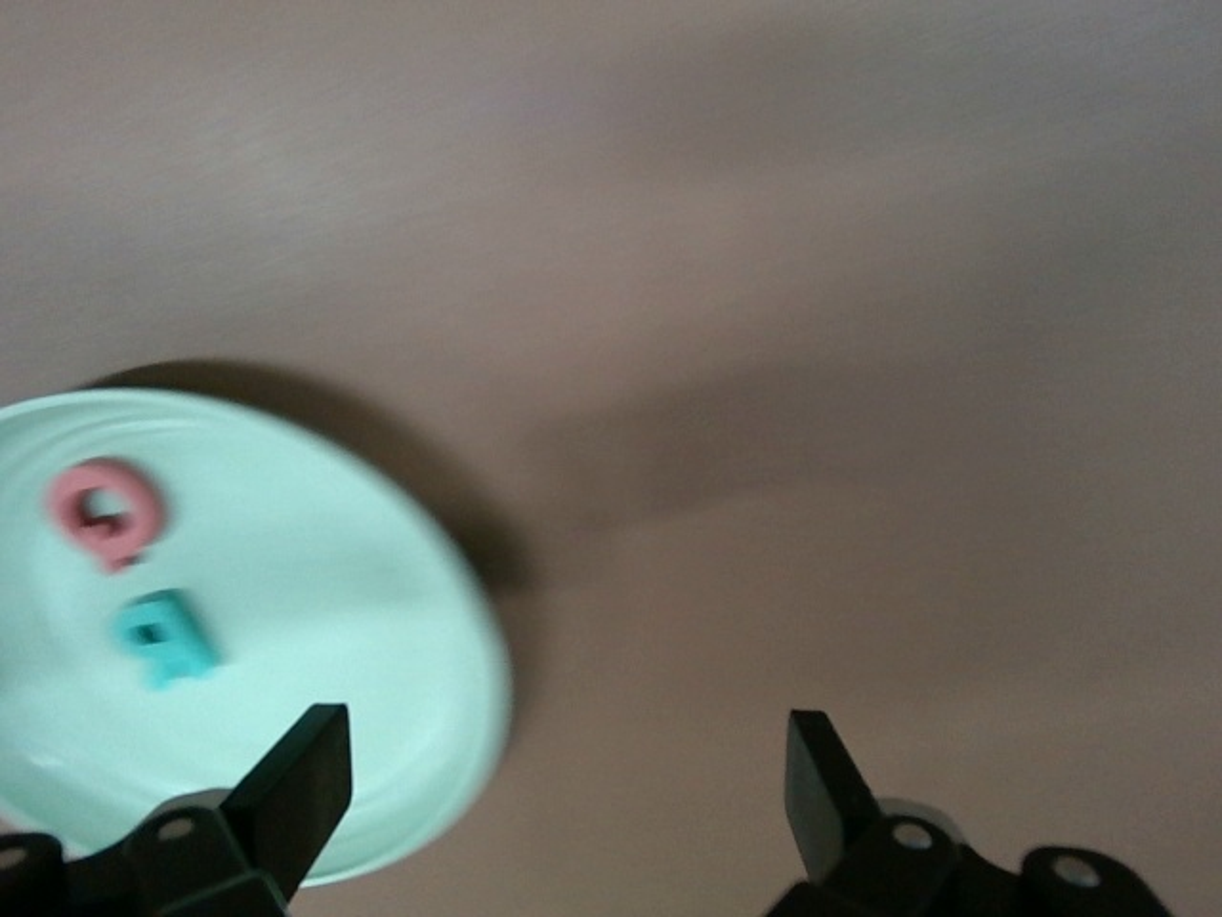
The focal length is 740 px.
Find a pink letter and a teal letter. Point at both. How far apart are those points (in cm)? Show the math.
Pink letter: pixel (107, 514), depth: about 23.7 cm
Teal letter: pixel (168, 637), depth: about 25.2 cm
Offset across the image: about 4.4 cm
Depth offset = 25.2 - 23.7 = 1.5 cm
Total distance = sqrt(offset across the image^2 + depth offset^2) = sqrt(4.4^2 + 1.5^2) = 4.6 cm
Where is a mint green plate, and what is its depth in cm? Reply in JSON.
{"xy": [384, 629], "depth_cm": 25.7}
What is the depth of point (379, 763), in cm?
27.7
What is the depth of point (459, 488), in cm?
24.2
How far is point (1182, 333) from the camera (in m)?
0.224
